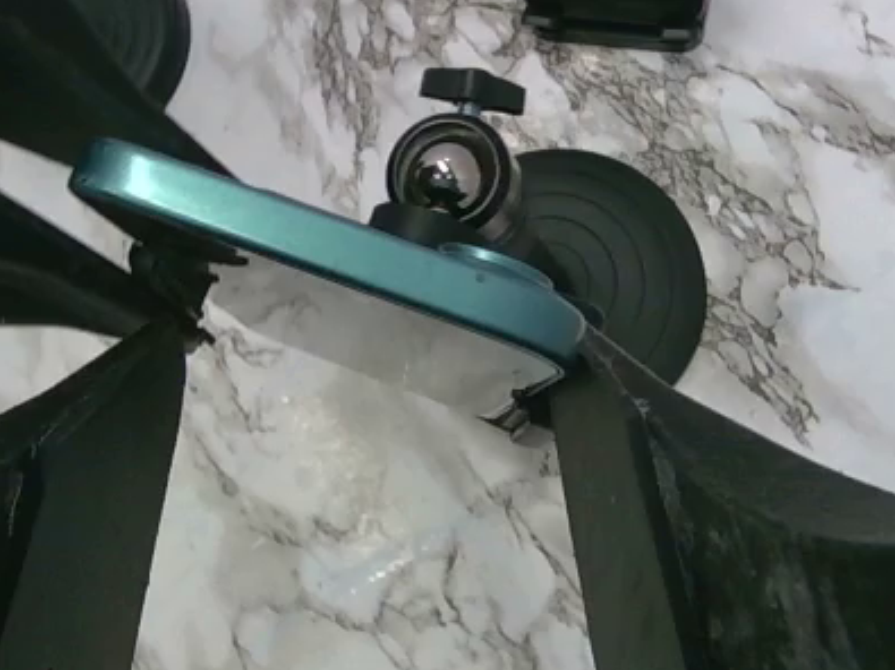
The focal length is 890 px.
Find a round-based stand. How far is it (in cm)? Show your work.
Location: (617, 236)
Endpoints: (530, 153), (702, 333)
Size in pixels = √((702 - 530)² + (333 - 153)²) = 249 px
Actual size ≈ 9.2 cm
Distance from the camera = focal length · actual size / size in pixels = 890 · 9.2 / 249 = 32.9 cm
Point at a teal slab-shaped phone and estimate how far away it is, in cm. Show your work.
Location: (467, 329)
Endpoints: (77, 195), (573, 364)
Size in pixels = √((573 - 77)² + (364 - 195)²) = 524 px
Actual size ≈ 7.7 cm
Distance from the camera = focal length · actual size / size in pixels = 890 · 7.7 / 524 = 13.1 cm
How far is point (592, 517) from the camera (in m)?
0.115
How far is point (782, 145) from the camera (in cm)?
33.8
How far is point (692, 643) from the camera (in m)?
0.075
